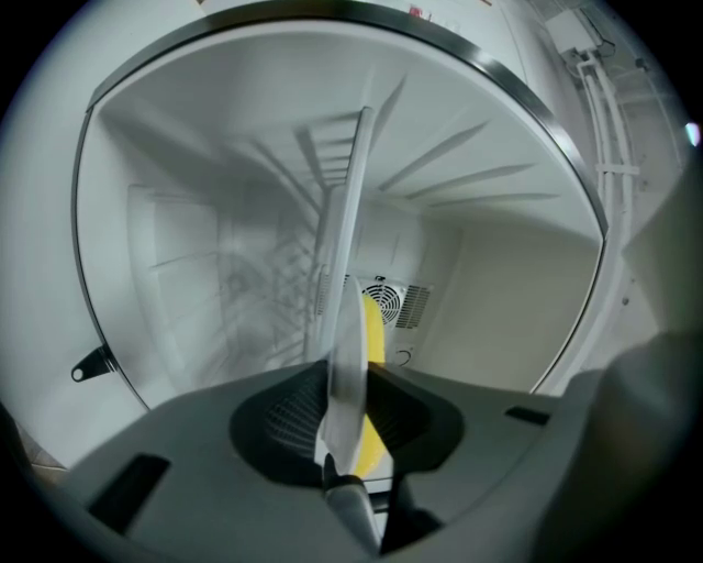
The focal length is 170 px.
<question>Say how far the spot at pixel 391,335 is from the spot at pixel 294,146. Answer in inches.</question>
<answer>12.5 in</answer>
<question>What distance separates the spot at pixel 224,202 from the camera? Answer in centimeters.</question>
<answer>17.7 cm</answer>
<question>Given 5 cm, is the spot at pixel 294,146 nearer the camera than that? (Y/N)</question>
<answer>N</answer>
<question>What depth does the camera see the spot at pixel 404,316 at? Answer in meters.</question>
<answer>0.295 m</answer>
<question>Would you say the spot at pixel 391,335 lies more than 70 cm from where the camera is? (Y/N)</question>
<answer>N</answer>
